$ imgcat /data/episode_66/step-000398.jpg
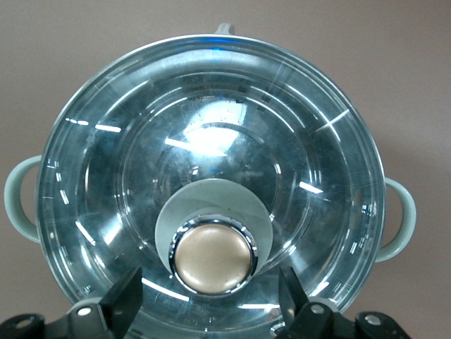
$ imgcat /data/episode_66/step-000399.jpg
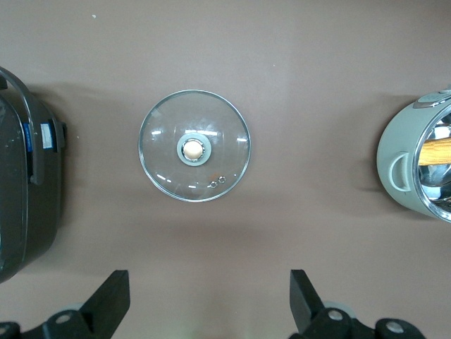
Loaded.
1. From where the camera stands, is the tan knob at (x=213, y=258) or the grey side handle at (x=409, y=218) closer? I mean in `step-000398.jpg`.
the tan knob
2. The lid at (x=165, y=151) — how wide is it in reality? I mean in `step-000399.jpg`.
24.1 cm
